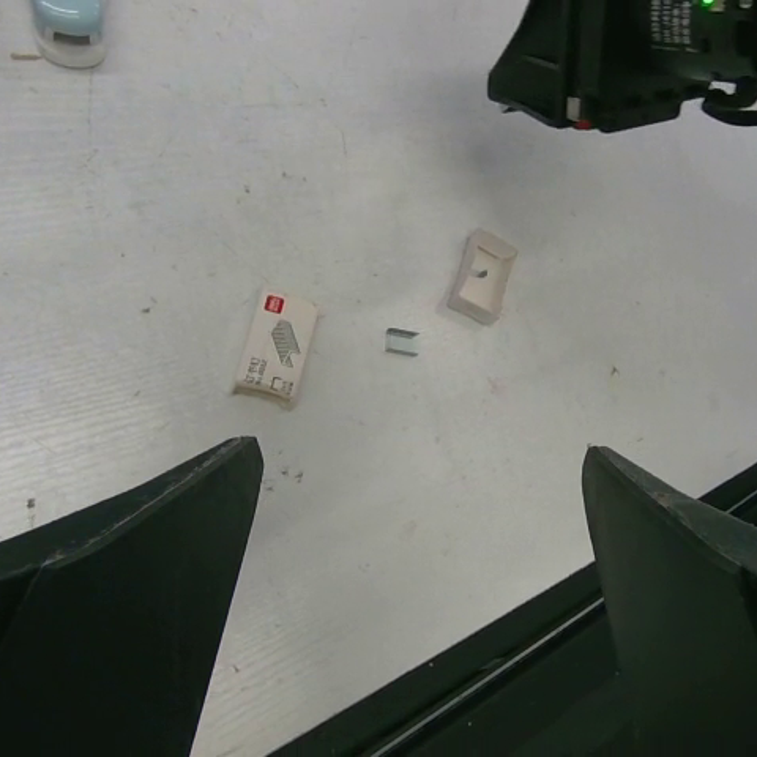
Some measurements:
The small white box seen at x=283, y=324 lies to the gripper's left.
The approach-axis offset between the TCP and the small white box seen at x=283, y=324 is 13.4 cm.
